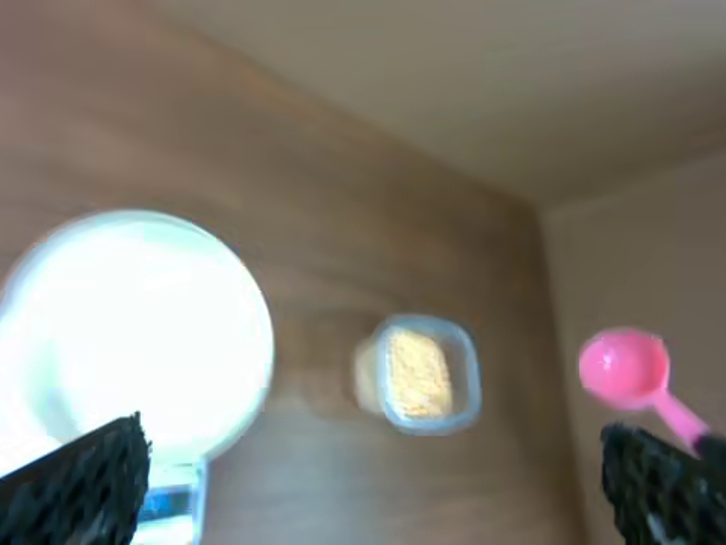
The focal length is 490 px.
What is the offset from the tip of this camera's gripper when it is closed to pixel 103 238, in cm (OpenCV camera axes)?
(-17.1, -5.6, 22.9)

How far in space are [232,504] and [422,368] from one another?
23.9 cm

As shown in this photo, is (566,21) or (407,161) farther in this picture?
(407,161)

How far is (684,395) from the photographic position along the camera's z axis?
73.6 cm

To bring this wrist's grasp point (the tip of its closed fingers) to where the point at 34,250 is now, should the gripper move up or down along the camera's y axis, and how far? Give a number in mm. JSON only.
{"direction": "up", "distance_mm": 51}

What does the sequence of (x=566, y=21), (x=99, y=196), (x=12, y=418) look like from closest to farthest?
1. (x=12, y=418)
2. (x=99, y=196)
3. (x=566, y=21)

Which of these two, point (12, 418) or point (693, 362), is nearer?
point (12, 418)

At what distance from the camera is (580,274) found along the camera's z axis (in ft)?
3.004

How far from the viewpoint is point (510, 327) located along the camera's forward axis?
0.801 metres

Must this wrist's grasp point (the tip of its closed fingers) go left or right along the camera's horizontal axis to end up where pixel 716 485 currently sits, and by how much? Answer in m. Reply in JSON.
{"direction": "right", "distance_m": 0.047}

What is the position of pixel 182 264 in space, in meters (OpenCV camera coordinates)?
(-0.136, -0.006, 0.376)

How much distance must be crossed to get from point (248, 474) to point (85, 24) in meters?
0.437

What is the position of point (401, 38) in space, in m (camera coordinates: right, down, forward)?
(0.043, -0.256, 0.535)

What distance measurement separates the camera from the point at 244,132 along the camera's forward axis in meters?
0.548

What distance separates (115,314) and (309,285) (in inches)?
8.83

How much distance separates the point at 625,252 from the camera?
854 mm

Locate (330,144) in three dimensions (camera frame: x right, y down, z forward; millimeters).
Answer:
(-41, -163, 632)

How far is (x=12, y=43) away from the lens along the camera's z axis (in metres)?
0.415

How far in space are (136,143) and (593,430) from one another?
0.826m

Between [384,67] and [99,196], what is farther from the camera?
[384,67]

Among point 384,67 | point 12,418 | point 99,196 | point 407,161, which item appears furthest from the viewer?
point 407,161

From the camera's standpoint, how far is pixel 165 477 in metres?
0.384

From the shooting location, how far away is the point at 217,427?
1.182 feet

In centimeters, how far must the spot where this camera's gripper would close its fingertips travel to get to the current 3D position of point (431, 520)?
55.5

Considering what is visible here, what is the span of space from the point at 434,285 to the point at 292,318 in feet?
0.819

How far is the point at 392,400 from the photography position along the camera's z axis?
0.491 m

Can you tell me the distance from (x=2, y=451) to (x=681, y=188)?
93.2 centimetres
